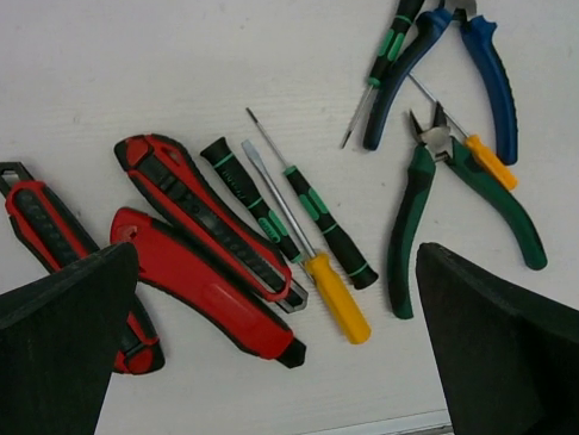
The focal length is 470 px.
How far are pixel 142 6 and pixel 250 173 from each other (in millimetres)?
127

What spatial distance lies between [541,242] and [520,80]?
0.408 ft

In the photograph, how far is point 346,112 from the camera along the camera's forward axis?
0.320 meters

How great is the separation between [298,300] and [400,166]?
119 mm

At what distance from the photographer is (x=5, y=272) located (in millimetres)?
289

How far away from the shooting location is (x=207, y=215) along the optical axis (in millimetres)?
291

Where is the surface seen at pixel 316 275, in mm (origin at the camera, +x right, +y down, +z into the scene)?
(18, 39, 315)

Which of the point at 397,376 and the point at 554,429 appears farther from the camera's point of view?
the point at 397,376

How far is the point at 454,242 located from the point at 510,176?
0.062m

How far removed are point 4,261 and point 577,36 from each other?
43.7 cm

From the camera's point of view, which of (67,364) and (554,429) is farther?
(67,364)

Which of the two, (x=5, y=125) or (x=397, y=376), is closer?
(x=5, y=125)

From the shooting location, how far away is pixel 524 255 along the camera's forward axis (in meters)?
0.345

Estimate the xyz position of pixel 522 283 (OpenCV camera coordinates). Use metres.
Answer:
(0.178, 0.050, 0.354)

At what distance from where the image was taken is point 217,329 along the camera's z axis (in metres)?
0.315

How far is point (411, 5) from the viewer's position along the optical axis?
0.310 m

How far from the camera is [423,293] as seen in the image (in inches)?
5.68

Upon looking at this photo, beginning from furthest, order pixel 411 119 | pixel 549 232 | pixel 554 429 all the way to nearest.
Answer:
1. pixel 549 232
2. pixel 411 119
3. pixel 554 429

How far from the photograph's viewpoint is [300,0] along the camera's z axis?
12.20 inches

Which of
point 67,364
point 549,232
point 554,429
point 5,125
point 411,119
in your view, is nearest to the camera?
point 554,429

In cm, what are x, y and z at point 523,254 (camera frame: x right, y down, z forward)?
(17.5, 2.8, 34.6)

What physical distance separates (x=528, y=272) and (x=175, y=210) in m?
0.265

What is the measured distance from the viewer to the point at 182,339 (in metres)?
0.311
